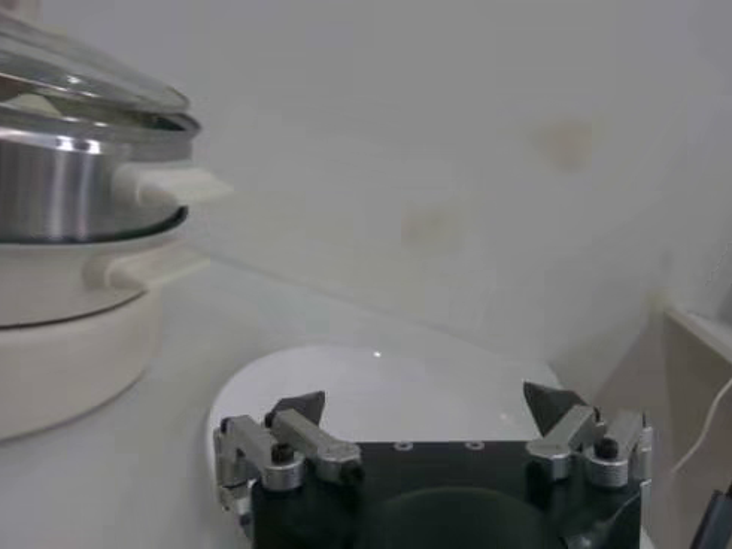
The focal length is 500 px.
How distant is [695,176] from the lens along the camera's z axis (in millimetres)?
657

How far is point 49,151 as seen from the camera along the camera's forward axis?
28.3 cm

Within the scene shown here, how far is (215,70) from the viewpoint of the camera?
0.68m

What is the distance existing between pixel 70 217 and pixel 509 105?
0.54m

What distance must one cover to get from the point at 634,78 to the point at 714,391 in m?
0.47

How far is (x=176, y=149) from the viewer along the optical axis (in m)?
0.36

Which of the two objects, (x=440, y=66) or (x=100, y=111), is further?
(x=440, y=66)

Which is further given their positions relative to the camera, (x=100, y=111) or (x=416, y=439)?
(x=416, y=439)

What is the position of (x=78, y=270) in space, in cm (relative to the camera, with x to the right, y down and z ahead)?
(-17.6, -0.2, 31.9)

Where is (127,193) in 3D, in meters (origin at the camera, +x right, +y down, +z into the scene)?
(-0.145, -0.050, 0.315)

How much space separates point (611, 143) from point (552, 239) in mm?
152

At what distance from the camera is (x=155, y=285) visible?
1.104 ft

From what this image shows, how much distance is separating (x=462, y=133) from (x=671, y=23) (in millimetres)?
299

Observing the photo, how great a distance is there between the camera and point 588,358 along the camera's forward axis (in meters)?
0.74

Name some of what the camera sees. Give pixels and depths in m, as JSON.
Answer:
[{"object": "steamer", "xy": [30, 179], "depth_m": 0.281}]

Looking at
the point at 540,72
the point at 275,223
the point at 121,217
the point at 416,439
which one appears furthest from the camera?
the point at 275,223

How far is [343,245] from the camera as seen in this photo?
71.9 centimetres

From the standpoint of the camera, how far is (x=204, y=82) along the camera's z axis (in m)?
0.68
